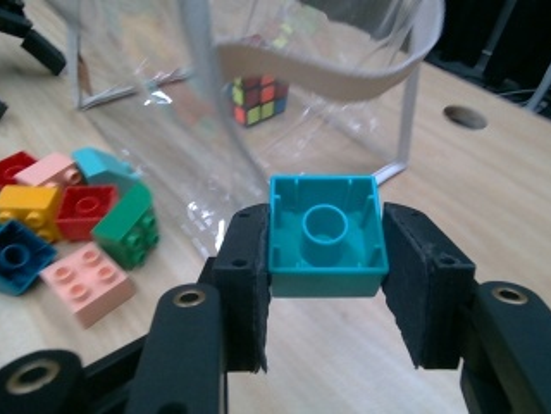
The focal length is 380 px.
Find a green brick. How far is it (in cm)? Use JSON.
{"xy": [126, 235], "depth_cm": 22.0}
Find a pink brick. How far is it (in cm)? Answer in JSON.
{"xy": [88, 280], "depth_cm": 20.8}
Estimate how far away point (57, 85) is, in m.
0.376
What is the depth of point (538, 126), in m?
0.427
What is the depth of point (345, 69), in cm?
14.7
